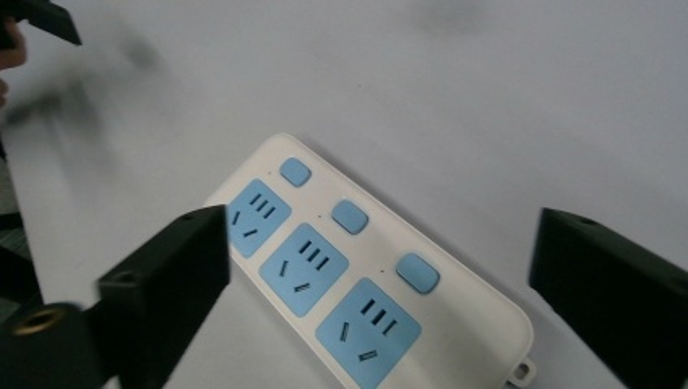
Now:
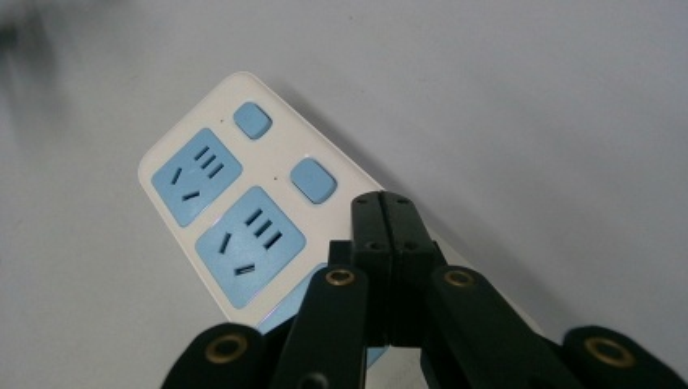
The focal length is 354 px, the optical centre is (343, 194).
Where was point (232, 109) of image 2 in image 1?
[278, 163]
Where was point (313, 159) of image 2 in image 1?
[349, 201]
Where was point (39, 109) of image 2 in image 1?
[89, 164]
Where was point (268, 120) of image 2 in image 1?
[308, 172]
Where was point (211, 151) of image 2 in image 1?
[263, 197]
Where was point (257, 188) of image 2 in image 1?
[305, 225]
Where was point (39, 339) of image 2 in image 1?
hidden
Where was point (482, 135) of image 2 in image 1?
[472, 176]
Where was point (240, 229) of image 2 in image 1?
[295, 257]
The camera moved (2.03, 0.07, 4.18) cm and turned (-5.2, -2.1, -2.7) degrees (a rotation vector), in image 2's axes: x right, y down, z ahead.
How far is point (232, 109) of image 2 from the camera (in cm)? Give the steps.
Same point in image 1: (278, 163)
Lens distortion: small
With the camera's turn undone = (278, 163) rotated by (5.2, 2.1, 2.7) degrees = (293, 128)
Disparity in x = 293 − 232 = 61 px
Pixels from centre = 293 − 343 = -50 px
Depth = (focal length × move right − pixels from centre × move ahead) / disparity = (354 × 2.03 − (-50) × 4.18) / 61 = (718.62 − (-209)) / 61 = 927.62 / 61 = 15.2 cm
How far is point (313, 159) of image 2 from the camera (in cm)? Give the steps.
Same point in image 1: (349, 201)
Lens distortion: small
With the camera's turn undone = (349, 201) rotated by (5.2, 2.1, 2.7) degrees = (362, 169)
Disparity in x = 362 − 313 = 49 px
Pixels from centre = 362 − 343 = 19 px
Depth = (focal length × move right − pixels from centre × move ahead) / disparity = (354 × 2.03 − 19 × 4.18) / 49 = (718.62 − 79.42) / 49 = 639.2 / 49 = 13.0 cm
